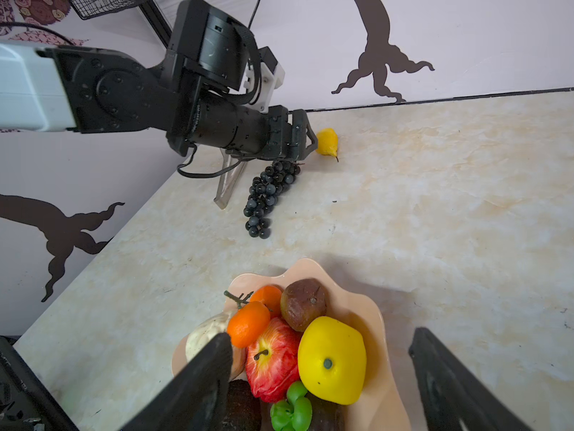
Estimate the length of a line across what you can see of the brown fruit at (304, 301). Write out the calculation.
Actual size ~ 5.3 cm
Edges: (283, 318), (323, 287)
Size in pixels = sqrt((323 - 283)**2 + (318 - 287)**2) = 51 px
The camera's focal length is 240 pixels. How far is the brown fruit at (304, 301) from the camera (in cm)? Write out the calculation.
Distance = focal length * actual size / size in pixels = 240 * 5.3 / 51 = 24.9 cm
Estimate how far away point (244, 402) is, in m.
0.22
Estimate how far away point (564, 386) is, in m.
0.21
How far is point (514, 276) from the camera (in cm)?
28.0
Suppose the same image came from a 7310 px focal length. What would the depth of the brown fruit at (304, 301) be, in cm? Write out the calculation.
Distance = focal length * actual size / size in pixels = 7310 * 5.3 / 51 = 759.7 cm
